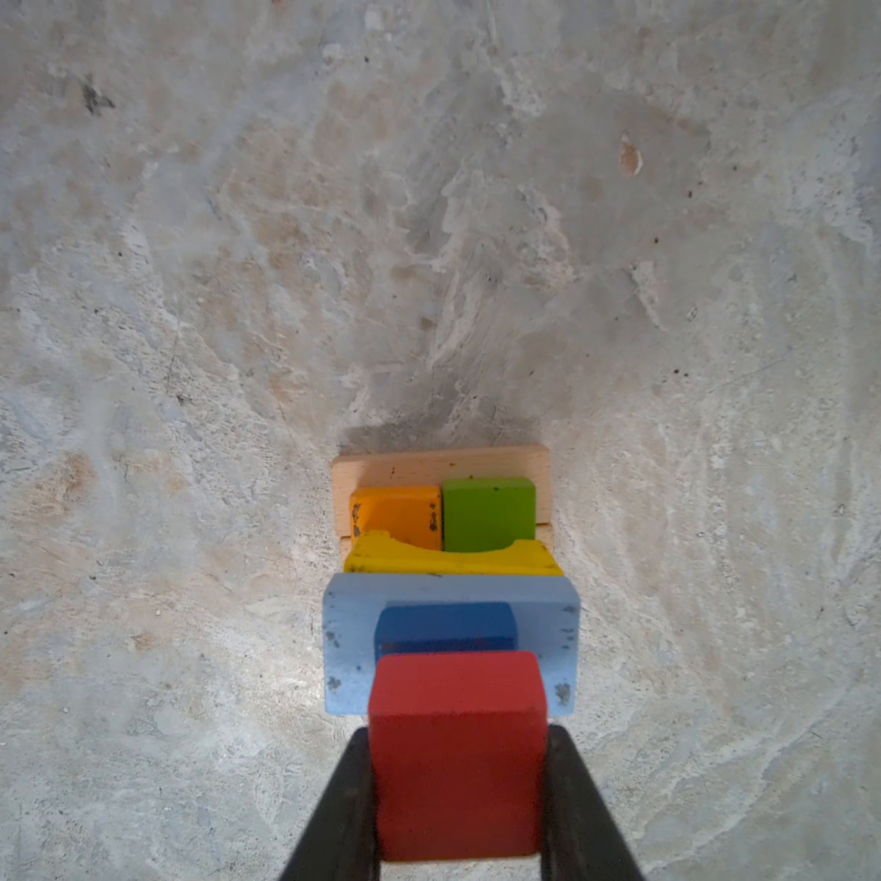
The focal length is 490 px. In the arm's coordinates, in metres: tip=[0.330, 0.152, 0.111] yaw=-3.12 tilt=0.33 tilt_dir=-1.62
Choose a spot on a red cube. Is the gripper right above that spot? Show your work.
Red cube: pixel (461, 705)
Where the gripper would land: (457, 759)
Offset right in the picture: about 0.000 m
Offset up in the picture: about 0.015 m
Picture right, in the arm's axes = (cos(yaw), sin(yaw)) = (cos(-3.12), sin(-3.12)) = (-1.000, -0.022)
Picture up, in the arm's axes = (-sin(yaw), cos(yaw)) = (0.022, -1.000)
Move = offset right * picture right + offset up * picture up = 0.000 * (-1.000, -0.022) + 0.015 * (0.022, -1.000) = (0.000, -0.015) m
Target = tip + move = (0.330, 0.152) + (0.000, -0.015) = (0.330, 0.137) m
Distance to move = sqrt(0.000^2 + (-0.015)^2) = 0.015 m
Lined up (within 0.02 m)? 0.015 < 0.02, so yes
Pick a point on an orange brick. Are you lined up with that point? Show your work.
Orange brick: pixel (402, 512)
Where the gripper would land: (457, 759)
Offset right in the picture: about -0.016 m
Offset up in the picture: about 0.030 m
Picture right, in the arm's axes = (cos(yaw), sin(yaw)) = (cos(-3.12), sin(-3.12)) = (-1.000, -0.022)
Picture up, in the arm's axes = (-sin(yaw), cos(yaw)) = (0.022, -1.000)
Move = offset right * picture right + offset up * picture up = -0.016 * (-1.000, -0.022) + 0.030 * (0.022, -1.000) = (0.017, -0.030) m
Target = tip + move = (0.330, 0.152) + (0.017, -0.030) = (0.347, 0.122) m
Distance to move = sqrt(0.017^2 + (-0.030)^2) = 0.034 m
Lined up (within 0.02 m)? 0.034 >= 0.02, so no
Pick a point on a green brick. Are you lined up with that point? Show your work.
Green brick: pixel (490, 509)
Where the gripper would land: (457, 759)
Offset right in the picture: about 0.012 m
Offset up in the picture: about 0.031 m
Picture right, in the arm's axes = (cos(yaw), sin(yaw)) = (cos(-3.12), sin(-3.12)) = (-1.000, -0.022)
Picture up, in the arm's axes = (-sin(yaw), cos(yaw)) = (0.022, -1.000)
Move = offset right * picture right + offset up * picture up = 0.012 * (-1.000, -0.022) + 0.031 * (0.022, -1.000) = (-0.011, -0.031) m
Target = tip + move = (0.330, 0.152) + (-0.011, -0.031) = (0.319, 0.121) m
Distance to move = sqrt((-0.011)^2 + (-0.031)^2) = 0.033 m
Lined up (within 0.02 m)? 0.033 >= 0.02, so no
